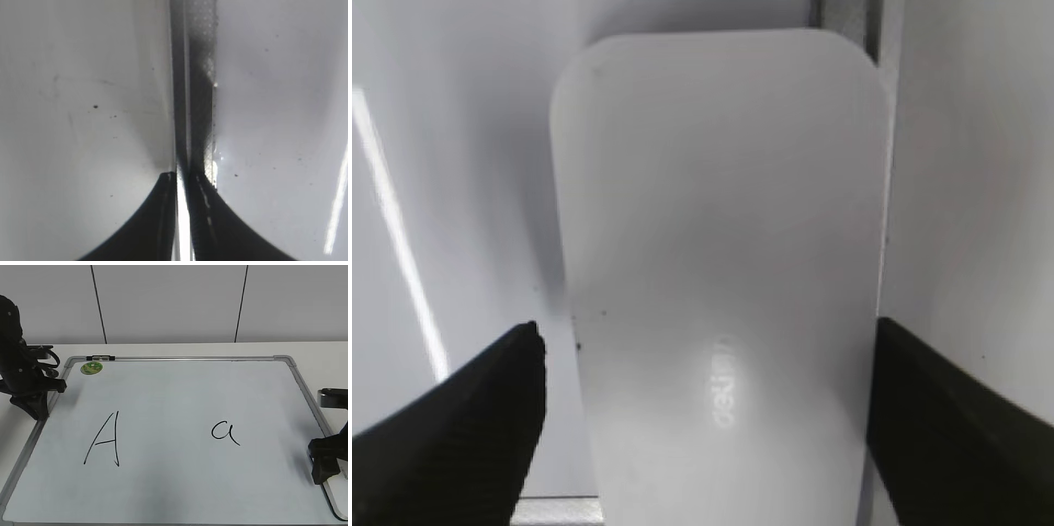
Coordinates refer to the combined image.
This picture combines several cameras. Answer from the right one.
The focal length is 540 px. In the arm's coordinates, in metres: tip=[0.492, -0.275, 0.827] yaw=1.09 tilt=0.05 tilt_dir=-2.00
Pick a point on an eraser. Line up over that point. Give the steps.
Eraser: at (719, 274)
Where the gripper would land: (699, 356)
Error right in the image ≈ 0.004 m
Error up in the image ≈ 0.022 m
Image right, in the arm's axes = (cos(yaw), sin(yaw)) = (cos(1.09), sin(1.09)) = (0.462, 0.887)
Image up, in the arm's axes = (-sin(yaw), cos(yaw)) = (-0.887, 0.462)
Move = error right × image right + error up × image up = 0.004 × (0.462, 0.887) + 0.022 × (-0.887, 0.462) = (-0.018, 0.014) m
New position = tip + move = (0.492, -0.275) + (-0.018, 0.014) = (0.474, -0.261) m
Distance to move = √((-0.018)² + 0.014²) = 0.023 m
Lined up before moving (within 0.02 m)? 0.023 ≥ 0.02, so no
